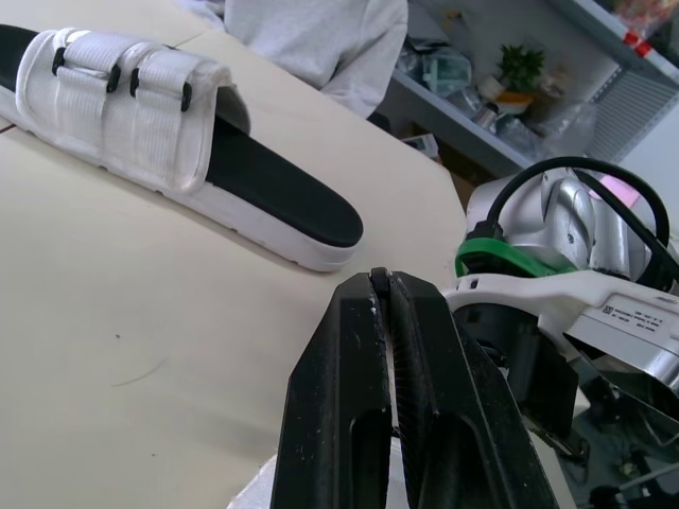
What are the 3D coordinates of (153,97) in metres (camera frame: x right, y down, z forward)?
(-0.102, -0.084, 0.223)

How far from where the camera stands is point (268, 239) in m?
0.266

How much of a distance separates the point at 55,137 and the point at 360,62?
82.6 cm

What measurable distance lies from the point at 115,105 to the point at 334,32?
78.2 cm

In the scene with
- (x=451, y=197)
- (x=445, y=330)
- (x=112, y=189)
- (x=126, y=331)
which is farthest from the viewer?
(x=451, y=197)

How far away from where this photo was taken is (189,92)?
22.4cm

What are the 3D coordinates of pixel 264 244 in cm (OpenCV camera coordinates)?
(-4.9, -0.6, 26.8)

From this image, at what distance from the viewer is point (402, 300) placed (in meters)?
0.080

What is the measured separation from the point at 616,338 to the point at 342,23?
3.050 ft

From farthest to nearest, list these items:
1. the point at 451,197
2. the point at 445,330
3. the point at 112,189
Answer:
the point at 451,197 > the point at 112,189 > the point at 445,330

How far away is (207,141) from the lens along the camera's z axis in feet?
0.778

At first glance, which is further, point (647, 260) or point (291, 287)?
point (291, 287)

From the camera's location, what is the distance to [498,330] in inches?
6.72

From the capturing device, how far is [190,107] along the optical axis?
22.9 centimetres

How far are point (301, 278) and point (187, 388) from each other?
0.365 ft

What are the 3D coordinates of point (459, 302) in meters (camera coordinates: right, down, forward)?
(0.054, 0.023, 0.191)

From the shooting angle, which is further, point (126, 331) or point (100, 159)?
point (100, 159)

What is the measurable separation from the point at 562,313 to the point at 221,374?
0.478 ft

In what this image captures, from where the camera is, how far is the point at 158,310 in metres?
0.198

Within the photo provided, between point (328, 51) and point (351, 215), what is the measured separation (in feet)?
2.340

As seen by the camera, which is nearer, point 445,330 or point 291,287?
point 445,330

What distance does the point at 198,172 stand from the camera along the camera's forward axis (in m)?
0.244

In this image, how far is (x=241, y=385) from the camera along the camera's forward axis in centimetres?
19.3
